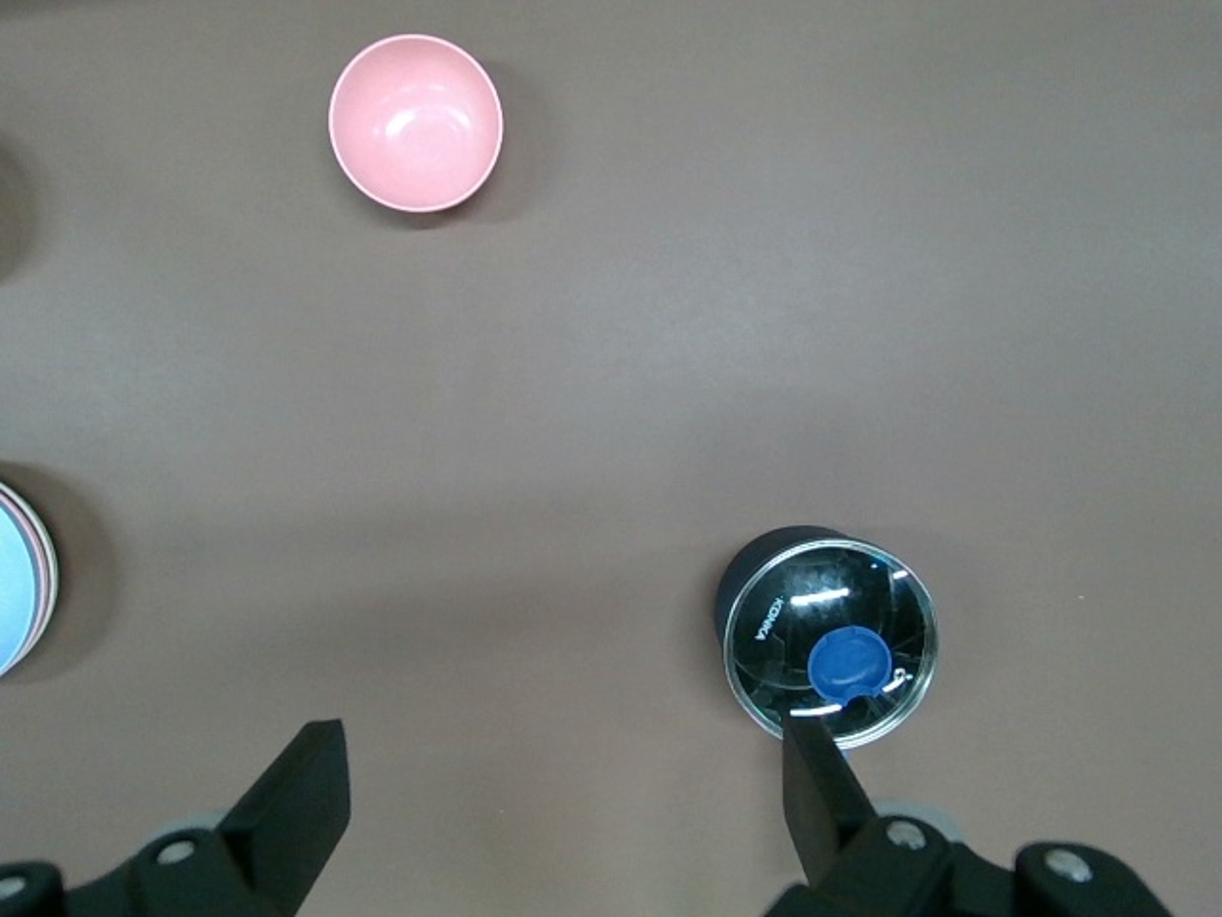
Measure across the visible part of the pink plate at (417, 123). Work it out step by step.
Real size ~ 13.8 cm
Edge pixels: (329, 123), (501, 123)
Size in the image = 501 - 329 = 172 px
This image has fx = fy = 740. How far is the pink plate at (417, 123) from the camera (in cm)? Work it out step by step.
Distance from the camera = focal length * real size / size in the image = 740 * 13.8 / 172 = 59.4 cm
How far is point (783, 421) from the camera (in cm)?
65.5
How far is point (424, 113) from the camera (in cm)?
62.1
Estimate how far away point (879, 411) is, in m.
0.656
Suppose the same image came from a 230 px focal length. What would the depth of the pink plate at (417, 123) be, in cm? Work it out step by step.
Distance from the camera = focal length * real size / size in the image = 230 * 13.8 / 172 = 18.5 cm
